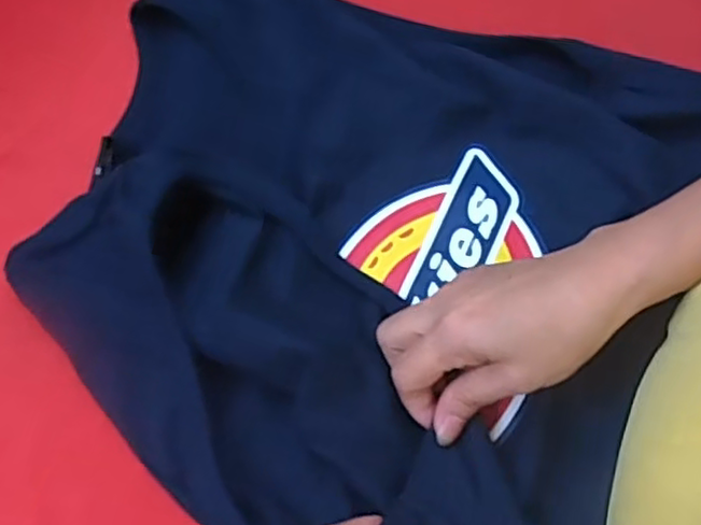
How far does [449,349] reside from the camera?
34.6cm

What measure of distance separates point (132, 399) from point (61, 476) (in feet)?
0.18

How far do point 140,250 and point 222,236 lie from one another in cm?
4.3

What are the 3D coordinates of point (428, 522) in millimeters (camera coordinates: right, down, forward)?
(40, 126, 360)

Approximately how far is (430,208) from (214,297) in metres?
0.14

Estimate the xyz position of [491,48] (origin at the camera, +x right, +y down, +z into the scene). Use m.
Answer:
(0.094, -0.140, 0.453)

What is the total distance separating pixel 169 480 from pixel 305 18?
29.2cm

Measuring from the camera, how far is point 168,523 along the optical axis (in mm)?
400

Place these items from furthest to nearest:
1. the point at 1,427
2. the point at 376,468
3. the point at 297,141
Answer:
the point at 297,141, the point at 1,427, the point at 376,468

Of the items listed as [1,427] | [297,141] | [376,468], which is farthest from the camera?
[297,141]

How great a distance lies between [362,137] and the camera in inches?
17.84

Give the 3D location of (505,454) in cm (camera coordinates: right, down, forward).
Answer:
(8.3, 10.0, 37.9)

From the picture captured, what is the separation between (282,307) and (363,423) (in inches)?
2.98

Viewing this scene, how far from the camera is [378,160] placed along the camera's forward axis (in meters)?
0.45

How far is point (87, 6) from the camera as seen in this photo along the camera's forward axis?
0.52 m

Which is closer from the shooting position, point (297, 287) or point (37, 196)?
point (297, 287)

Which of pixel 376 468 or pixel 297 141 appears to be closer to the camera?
pixel 376 468

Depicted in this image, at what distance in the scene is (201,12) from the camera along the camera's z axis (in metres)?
0.48

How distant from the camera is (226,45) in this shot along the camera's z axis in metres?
0.47

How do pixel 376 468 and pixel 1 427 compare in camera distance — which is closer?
pixel 376 468

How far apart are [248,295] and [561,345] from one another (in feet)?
0.55

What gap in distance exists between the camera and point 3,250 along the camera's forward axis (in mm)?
451

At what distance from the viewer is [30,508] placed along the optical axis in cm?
40.1
